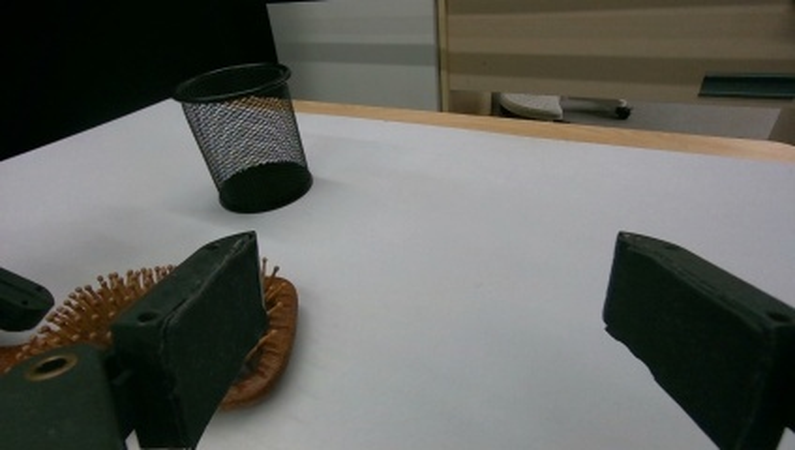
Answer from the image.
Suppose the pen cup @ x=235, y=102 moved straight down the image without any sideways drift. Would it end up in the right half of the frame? No
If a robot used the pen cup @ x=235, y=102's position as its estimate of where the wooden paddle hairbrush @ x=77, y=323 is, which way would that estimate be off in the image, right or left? Right
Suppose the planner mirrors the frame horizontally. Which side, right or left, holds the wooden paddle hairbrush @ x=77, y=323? Right
